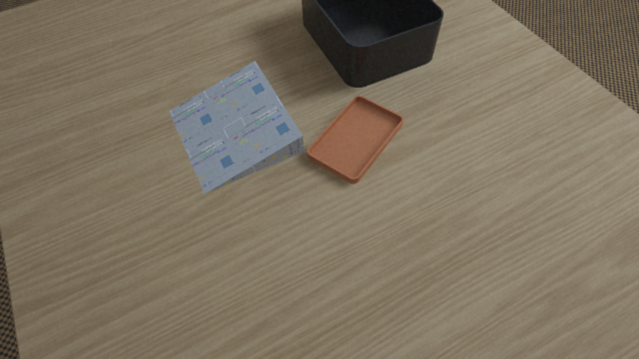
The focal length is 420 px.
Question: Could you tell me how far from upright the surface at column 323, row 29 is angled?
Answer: 0°

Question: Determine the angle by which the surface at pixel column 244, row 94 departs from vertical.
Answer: 76°

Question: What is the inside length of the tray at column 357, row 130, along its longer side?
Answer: 4.2 inches

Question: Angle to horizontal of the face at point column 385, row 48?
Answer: 90°

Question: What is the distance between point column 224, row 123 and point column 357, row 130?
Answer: 6.3 inches

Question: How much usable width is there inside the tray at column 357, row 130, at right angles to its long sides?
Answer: 2.6 inches

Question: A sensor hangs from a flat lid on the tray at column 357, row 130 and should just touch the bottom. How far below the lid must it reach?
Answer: 0.3 inches

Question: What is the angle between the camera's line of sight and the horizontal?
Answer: 57°

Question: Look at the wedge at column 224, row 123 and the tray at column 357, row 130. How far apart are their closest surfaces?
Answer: 0.2 inches

